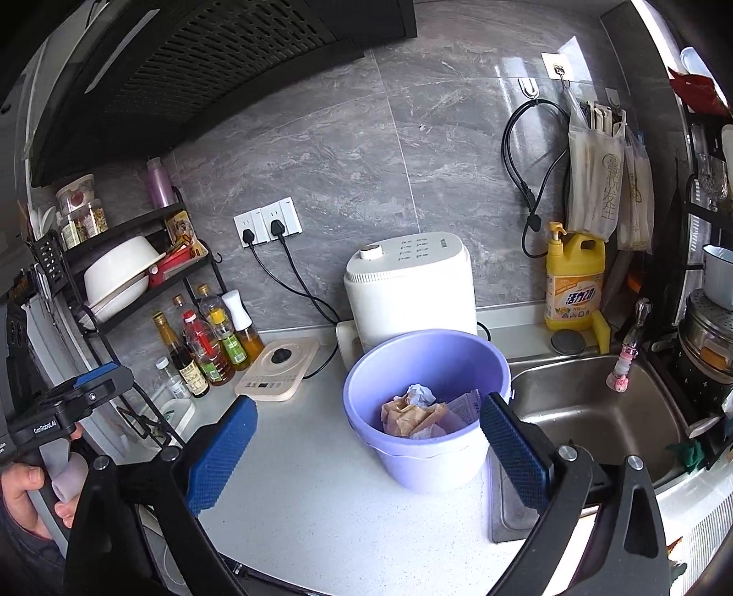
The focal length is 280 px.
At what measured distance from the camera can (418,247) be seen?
0.45 m

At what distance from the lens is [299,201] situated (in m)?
0.59

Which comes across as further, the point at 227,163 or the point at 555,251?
the point at 227,163

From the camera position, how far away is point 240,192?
0.60m

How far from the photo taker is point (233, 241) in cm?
67.1

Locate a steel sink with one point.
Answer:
[600,413]

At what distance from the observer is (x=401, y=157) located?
49.9cm

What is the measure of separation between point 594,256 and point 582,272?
4.8 centimetres

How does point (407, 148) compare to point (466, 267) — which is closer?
point (466, 267)

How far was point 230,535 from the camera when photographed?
302 mm

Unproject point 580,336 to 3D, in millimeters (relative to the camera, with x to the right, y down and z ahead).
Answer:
(459, 48, 476)

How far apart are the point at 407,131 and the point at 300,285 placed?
44.2 centimetres

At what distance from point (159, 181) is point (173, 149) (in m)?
0.12

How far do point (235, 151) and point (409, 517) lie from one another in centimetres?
80.0

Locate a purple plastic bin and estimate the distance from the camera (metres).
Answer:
(431, 452), 0.232 metres

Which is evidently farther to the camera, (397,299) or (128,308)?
(128,308)

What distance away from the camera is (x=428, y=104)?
43.0 cm

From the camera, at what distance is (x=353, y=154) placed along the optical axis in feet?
1.69

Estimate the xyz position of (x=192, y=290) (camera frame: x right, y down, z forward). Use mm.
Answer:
(-552, -75, 772)
